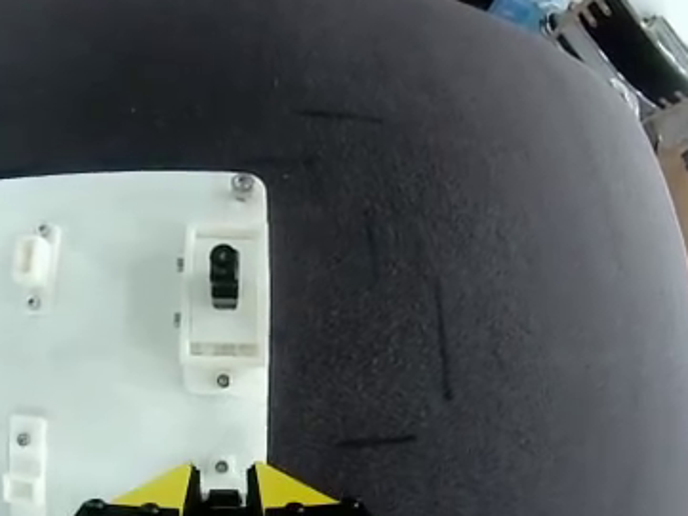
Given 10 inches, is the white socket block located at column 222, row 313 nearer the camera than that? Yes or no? Yes
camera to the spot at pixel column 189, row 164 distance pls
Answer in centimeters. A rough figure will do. 17
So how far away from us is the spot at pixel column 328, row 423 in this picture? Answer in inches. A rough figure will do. 6
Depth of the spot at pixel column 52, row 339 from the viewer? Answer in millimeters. 122
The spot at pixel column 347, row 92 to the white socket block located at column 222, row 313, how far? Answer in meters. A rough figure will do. 0.15
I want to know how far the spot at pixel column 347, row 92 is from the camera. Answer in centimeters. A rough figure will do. 22
